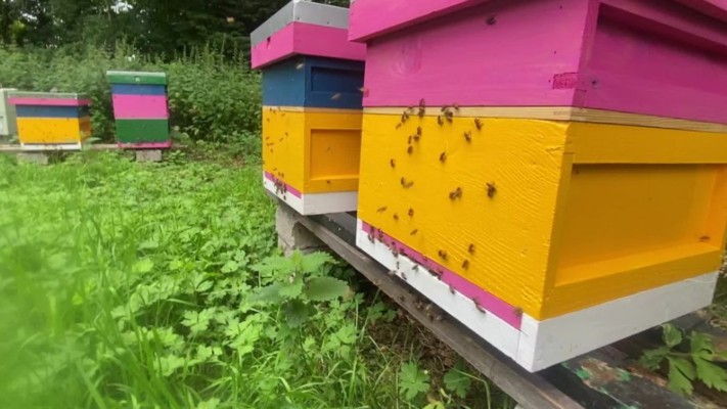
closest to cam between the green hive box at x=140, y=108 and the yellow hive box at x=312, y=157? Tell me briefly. The yellow hive box, it seems.
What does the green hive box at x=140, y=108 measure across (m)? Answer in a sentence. My estimate is 0.369m.
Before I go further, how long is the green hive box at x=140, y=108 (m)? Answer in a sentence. It measures roughly 0.526m.
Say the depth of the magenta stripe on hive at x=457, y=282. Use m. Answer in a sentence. It's about 0.777m away.
